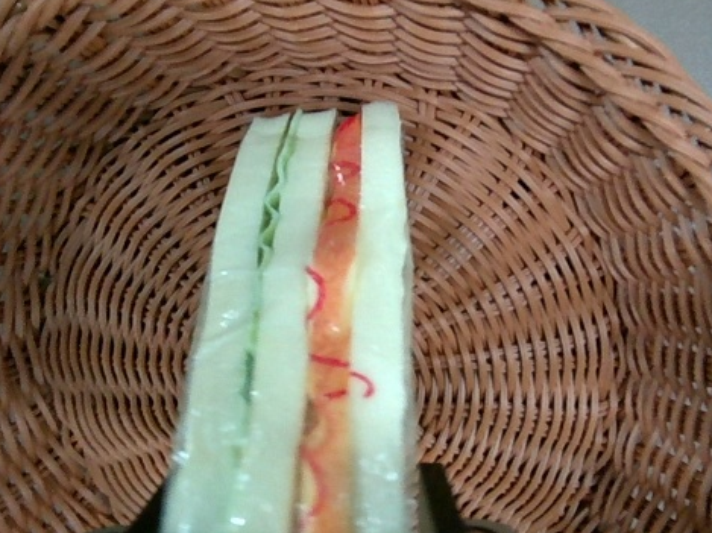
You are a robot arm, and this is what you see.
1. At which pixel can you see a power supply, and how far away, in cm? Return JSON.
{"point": null, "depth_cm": null}
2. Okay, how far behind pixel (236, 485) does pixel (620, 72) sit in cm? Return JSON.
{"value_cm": 2.3}
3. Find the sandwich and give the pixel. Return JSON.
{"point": [302, 342]}
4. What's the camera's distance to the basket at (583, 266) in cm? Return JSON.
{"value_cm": 19.9}
